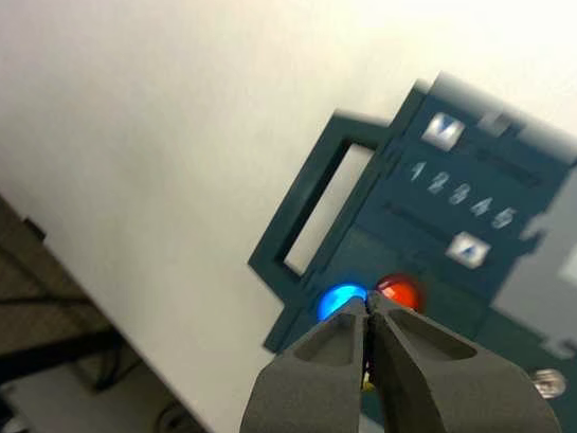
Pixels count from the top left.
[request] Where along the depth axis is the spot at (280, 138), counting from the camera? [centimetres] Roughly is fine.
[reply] 39 centimetres
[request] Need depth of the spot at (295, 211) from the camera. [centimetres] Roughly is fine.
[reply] 30 centimetres
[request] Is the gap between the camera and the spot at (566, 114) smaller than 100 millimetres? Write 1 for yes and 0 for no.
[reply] 0
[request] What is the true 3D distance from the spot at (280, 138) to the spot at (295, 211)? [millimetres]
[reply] 117 millimetres
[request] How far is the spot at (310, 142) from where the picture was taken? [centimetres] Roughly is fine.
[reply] 38 centimetres
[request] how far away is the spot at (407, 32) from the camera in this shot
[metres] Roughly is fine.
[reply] 0.37 metres
